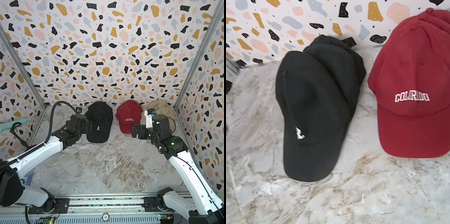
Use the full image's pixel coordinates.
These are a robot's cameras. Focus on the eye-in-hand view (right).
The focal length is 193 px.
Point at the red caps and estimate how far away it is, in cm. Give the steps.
Location: (418, 84)
Edges: (397, 157), (442, 10)
Apparent span = sqrt((442 - 397)^2 + (157 - 10)^2) = 154 px
Actual span: about 31.3 cm
Depth = focal length * actual span / apparent span = 193 * 31.3 / 154 = 39.2 cm
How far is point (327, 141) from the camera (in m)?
0.47
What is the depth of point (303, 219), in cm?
42.3
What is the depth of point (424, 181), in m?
0.36
